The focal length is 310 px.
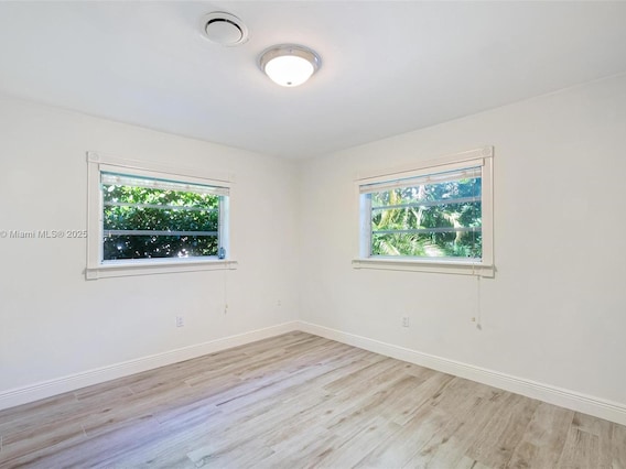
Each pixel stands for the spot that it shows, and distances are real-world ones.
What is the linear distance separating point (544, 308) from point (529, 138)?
1425 millimetres

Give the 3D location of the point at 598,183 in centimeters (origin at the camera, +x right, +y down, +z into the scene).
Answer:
(213, -38, 244)

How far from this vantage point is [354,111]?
2886 mm

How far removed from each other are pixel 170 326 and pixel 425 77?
335 cm

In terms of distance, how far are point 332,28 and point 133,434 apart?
2.87 m

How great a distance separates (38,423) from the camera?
218 cm

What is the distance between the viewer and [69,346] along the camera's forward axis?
8.78 feet

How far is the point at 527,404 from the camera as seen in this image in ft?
8.41

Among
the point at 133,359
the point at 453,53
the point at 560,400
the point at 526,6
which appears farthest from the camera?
the point at 133,359

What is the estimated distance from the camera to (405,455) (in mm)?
1936

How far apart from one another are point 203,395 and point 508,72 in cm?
344

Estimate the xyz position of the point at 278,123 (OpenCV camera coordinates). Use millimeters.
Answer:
(-358, -1122, 3147)

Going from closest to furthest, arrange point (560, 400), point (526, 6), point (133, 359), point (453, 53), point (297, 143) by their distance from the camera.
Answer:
point (526, 6) → point (453, 53) → point (560, 400) → point (133, 359) → point (297, 143)

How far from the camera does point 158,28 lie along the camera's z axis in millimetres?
1693

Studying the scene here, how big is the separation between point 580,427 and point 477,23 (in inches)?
107

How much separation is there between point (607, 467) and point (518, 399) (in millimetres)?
773

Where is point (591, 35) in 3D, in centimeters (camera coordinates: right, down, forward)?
(160, -115, 188)

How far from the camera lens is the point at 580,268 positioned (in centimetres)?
250

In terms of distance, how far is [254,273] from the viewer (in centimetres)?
413

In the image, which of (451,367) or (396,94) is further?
(451,367)

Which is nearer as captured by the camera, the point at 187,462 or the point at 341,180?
the point at 187,462

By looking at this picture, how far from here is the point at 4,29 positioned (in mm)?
1656
